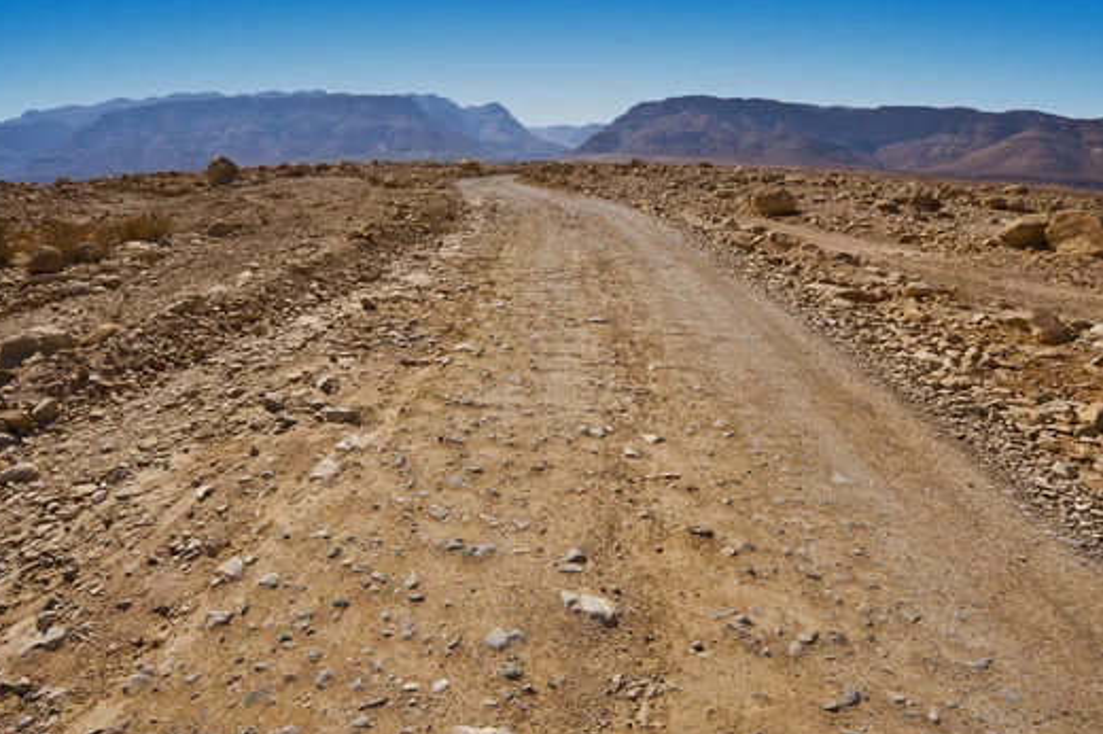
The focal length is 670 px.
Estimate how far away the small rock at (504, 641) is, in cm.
450.4
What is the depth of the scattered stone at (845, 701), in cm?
400.8
